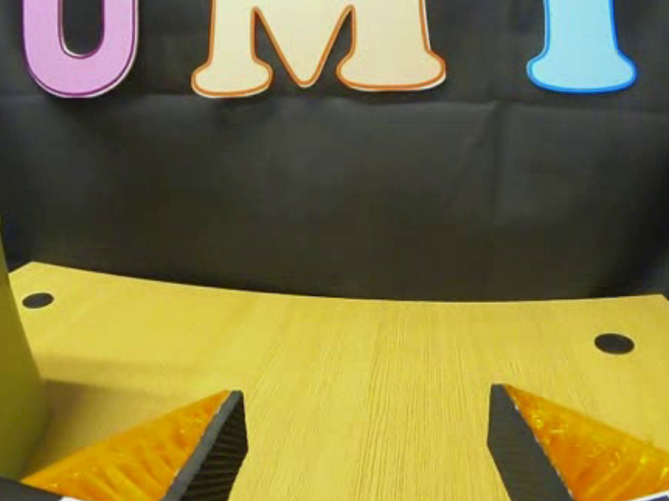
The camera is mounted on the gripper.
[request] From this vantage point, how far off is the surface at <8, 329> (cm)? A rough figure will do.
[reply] 40 cm
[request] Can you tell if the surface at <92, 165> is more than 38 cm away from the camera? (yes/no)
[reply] Yes
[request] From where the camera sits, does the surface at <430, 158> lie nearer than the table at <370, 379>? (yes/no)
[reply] No
